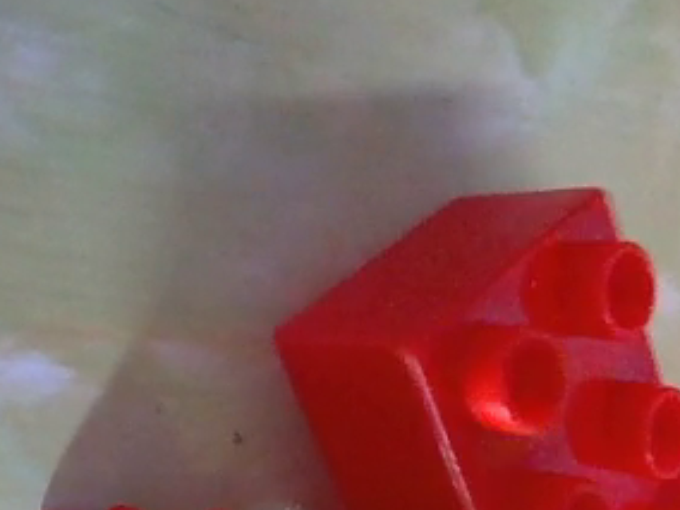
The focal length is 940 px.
Operator: What distance is the spot at pixel (80, 417) from the camera at in centimeters?
Robot: 9.8
Operator: Determine the distance from the spot at pixel (602, 27) to the red studded brick at (518, 408). Use centimeters.
Robot: 5.1
Operator: Kindly provide the distance between the spot at pixel (628, 73) and the spot at pixel (80, 417). Use centimeters.
Robot: 7.6
